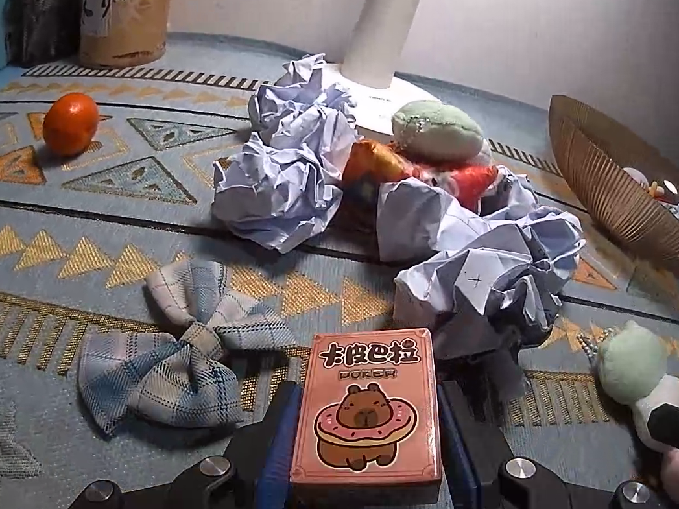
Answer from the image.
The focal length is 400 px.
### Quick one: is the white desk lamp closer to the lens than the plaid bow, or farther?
farther

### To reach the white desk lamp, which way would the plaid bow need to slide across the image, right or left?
right

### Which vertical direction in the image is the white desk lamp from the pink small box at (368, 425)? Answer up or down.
up

